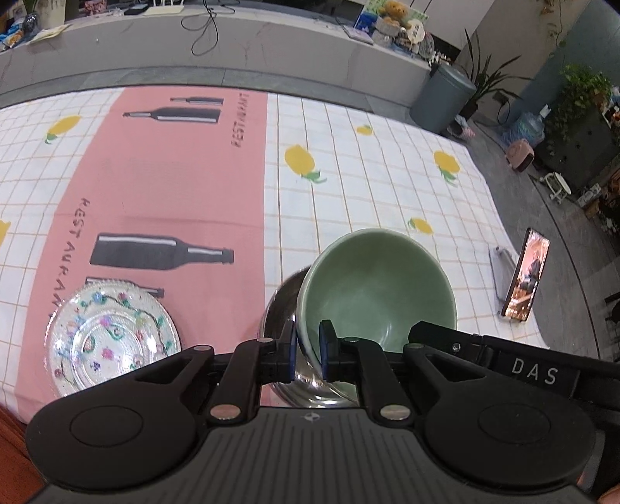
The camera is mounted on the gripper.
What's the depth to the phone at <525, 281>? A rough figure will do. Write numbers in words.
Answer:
Three hundred eighty-three millimetres.
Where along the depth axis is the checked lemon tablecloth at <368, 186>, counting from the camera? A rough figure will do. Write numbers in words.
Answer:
Four hundred forty-two millimetres.
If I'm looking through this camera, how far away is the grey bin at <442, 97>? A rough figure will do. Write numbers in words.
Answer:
One thousand two hundred forty-eight millimetres.
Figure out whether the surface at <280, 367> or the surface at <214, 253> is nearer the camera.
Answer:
The surface at <280, 367>.
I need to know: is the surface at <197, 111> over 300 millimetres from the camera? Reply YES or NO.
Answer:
YES.
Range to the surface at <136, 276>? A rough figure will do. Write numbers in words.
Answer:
Two hundred seventy millimetres.
